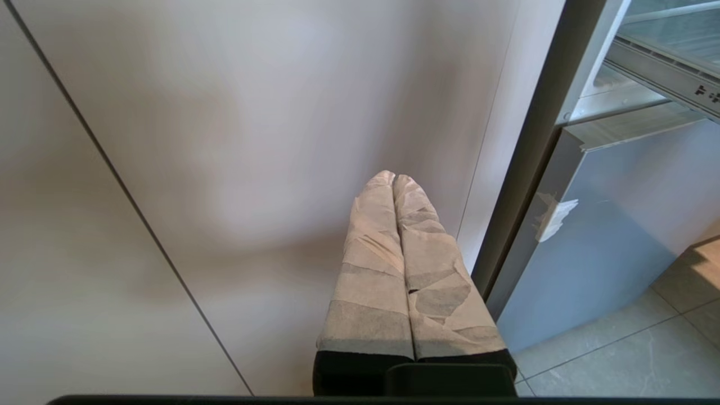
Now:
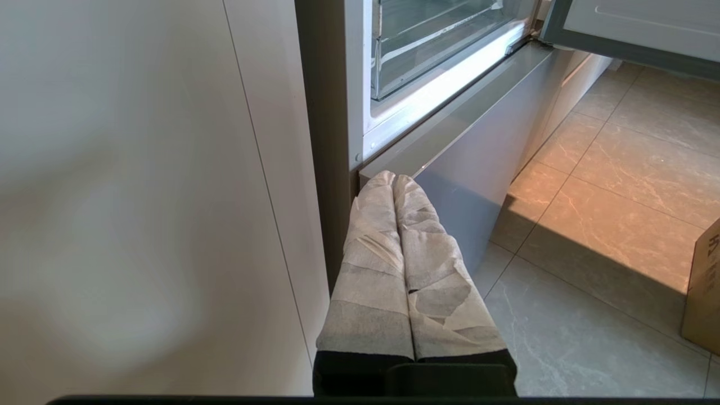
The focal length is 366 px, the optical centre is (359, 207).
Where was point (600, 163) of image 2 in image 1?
hidden
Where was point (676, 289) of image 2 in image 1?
out of view
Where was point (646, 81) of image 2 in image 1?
out of view
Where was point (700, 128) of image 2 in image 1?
out of view
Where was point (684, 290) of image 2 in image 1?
out of view
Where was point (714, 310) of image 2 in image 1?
out of view
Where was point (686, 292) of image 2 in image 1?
out of view
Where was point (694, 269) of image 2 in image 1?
out of view
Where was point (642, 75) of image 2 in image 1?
out of view
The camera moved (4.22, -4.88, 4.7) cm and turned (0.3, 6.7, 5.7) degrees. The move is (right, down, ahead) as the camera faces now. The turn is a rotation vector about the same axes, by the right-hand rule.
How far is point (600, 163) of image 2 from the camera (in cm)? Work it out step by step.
Match in image 1: hidden, so can't triangulate
Depth ≈ 166.7 cm
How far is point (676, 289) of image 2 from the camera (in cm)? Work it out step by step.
Match in image 1: out of view, so can't triangulate
Depth ≈ 123.0 cm
